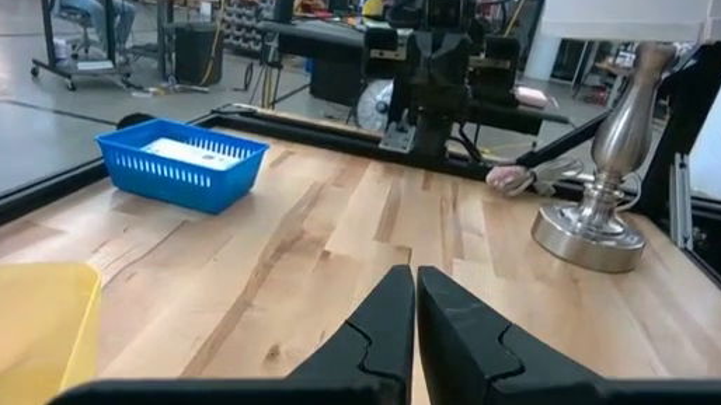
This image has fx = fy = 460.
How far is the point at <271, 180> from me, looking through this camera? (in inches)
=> I'd estimate 25.5 in.
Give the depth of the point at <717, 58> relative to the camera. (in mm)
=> 702 mm.
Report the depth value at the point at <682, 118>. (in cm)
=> 75.5 cm.
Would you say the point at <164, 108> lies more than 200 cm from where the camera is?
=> yes
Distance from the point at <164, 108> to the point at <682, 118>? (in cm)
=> My estimate is 277.8 cm.
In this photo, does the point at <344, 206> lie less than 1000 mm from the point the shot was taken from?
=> yes
